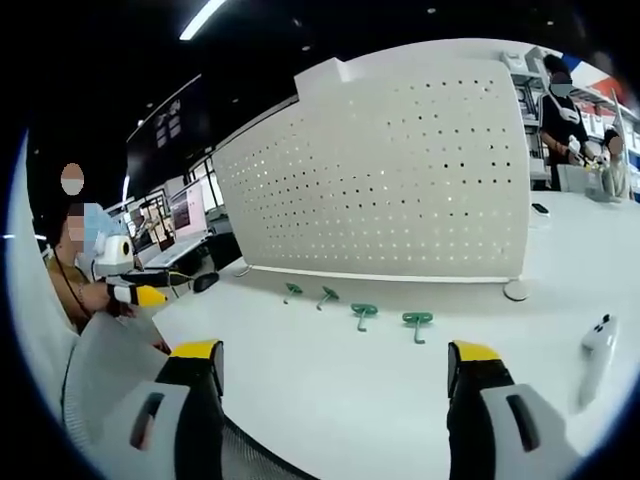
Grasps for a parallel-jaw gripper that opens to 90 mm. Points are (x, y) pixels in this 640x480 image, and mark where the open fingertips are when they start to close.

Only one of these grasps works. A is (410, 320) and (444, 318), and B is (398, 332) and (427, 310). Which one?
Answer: B

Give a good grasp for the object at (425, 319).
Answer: [[396, 322], [439, 320]]

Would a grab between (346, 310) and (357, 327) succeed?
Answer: No

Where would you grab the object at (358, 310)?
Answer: [[357, 302], [373, 323]]

